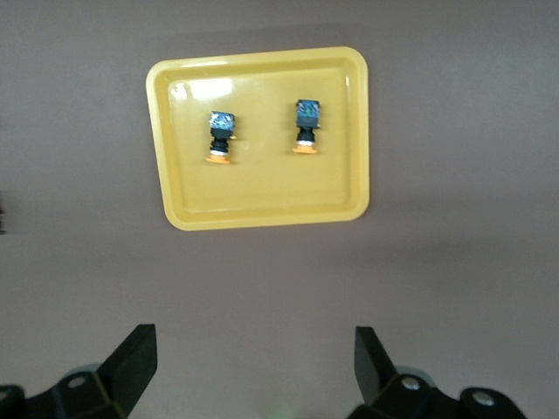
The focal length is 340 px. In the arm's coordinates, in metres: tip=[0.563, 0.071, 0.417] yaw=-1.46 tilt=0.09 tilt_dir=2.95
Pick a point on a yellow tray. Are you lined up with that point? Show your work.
Yellow tray: pixel (272, 185)
Spot straight below the gripper: (279, 195)
Error right in the picture ≈ -0.012 m
Error up in the picture ≈ 0.017 m
Picture right, in the arm's axes = (cos(yaw), sin(yaw)) = (cos(-1.46), sin(-1.46)) = (0.111, -0.994)
Picture up, in the arm's axes = (-sin(yaw), cos(yaw)) = (0.994, 0.111)
Move = error right × picture right + error up × picture up = -0.012 × (0.111, -0.994) + 0.017 × (0.994, 0.111) = (0.016, 0.014) m
Goal = tip + move = (0.563, 0.071) + (0.016, 0.014) = (0.579, 0.085) m
Length of the move = √(0.016² + 0.014²) = 0.021 m
Lined up (within 0.02 m)? 0.021 ≥ 0.02, so no
